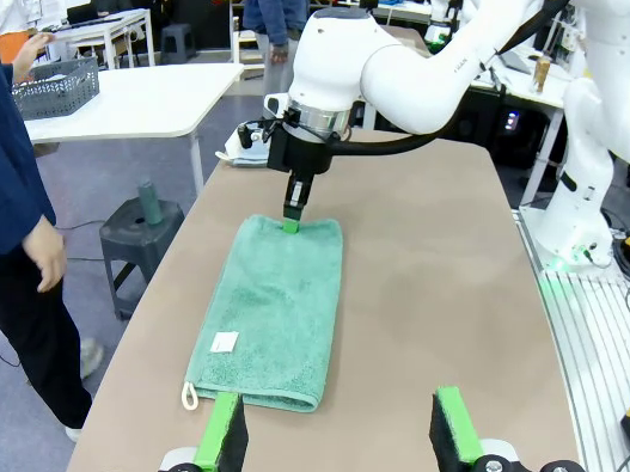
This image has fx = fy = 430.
Input: How wide is the green towel at (276, 294) from the gripper's point of view? Report lengths in cm.
Output: About 16.7 cm
Input: How far is the dark grey basket at (61, 97) to the dark stool at (178, 47)? Report lengths in cm.
Output: About 332.6 cm
